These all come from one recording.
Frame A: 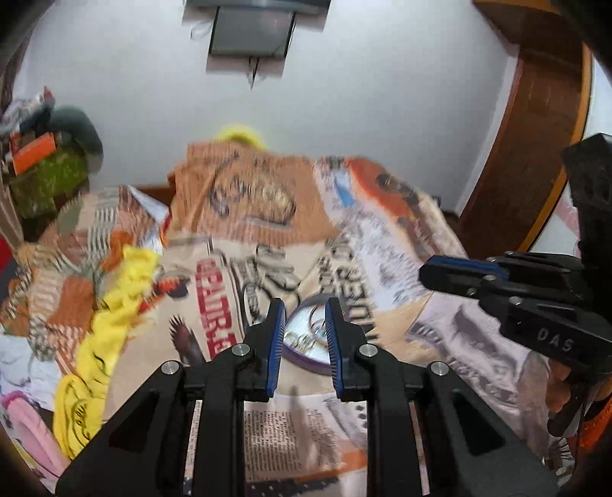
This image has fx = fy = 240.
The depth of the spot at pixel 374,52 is 991 mm.
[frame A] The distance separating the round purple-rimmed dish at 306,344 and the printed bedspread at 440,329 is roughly 185 mm.
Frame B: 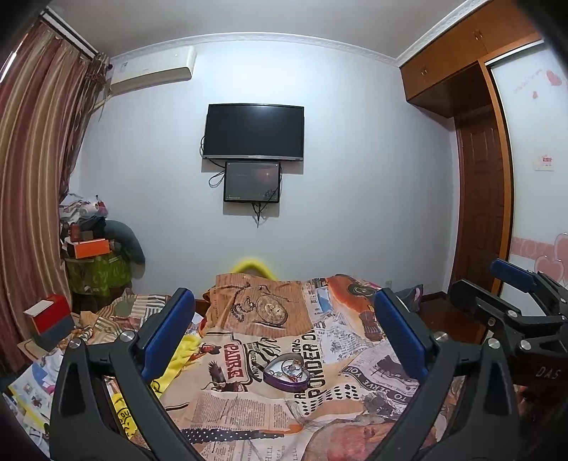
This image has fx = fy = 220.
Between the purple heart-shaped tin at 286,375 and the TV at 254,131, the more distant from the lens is the TV.
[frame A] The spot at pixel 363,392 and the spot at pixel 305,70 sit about 1400 mm from each other.
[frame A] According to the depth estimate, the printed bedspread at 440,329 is 270 mm from the camera.
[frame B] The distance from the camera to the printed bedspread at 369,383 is 342 mm.
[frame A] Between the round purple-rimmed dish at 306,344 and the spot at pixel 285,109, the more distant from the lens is the spot at pixel 285,109.
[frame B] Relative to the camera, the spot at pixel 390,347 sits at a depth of 467 mm.
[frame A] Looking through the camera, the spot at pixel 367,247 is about 433 mm away.
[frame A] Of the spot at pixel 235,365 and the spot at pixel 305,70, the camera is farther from the spot at pixel 305,70.
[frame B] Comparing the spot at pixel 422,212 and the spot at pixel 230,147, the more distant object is the spot at pixel 422,212.
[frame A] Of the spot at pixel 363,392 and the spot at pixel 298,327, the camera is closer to the spot at pixel 363,392.
